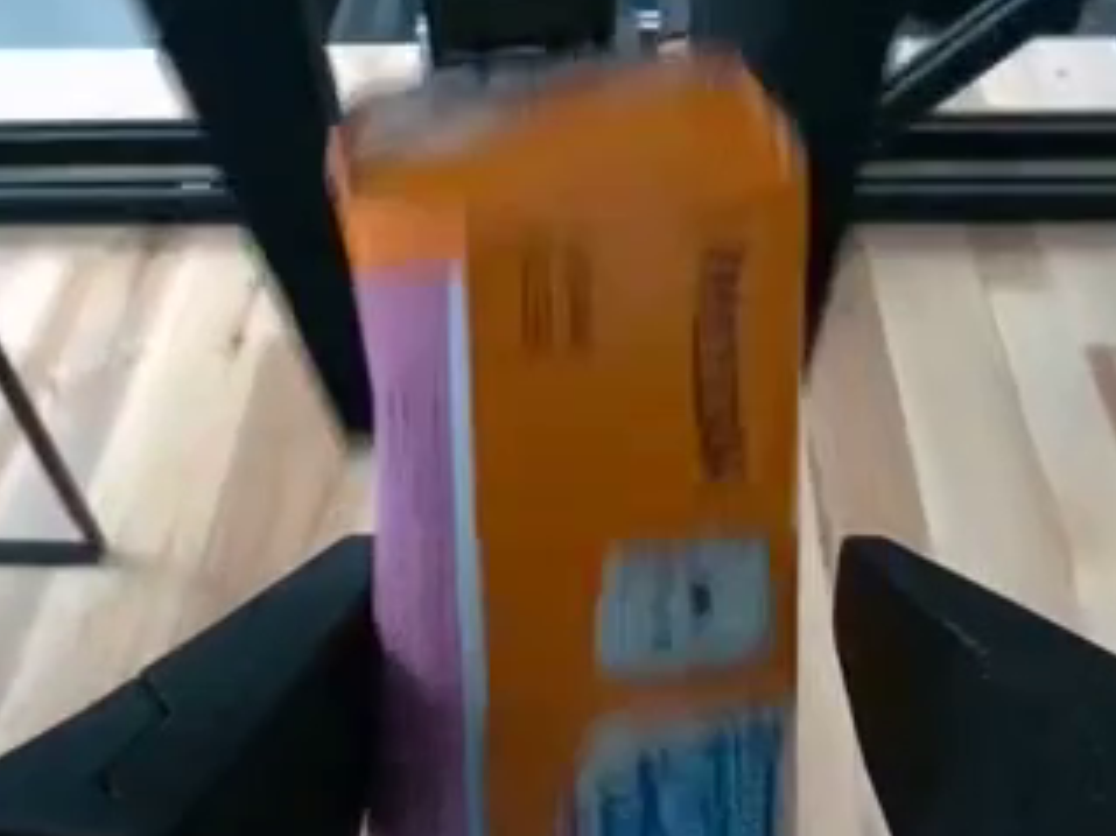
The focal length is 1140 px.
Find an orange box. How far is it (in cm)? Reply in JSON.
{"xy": [575, 197], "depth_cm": 7.9}
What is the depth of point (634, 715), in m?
0.083
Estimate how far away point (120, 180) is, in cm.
63.3
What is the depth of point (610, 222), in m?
0.079
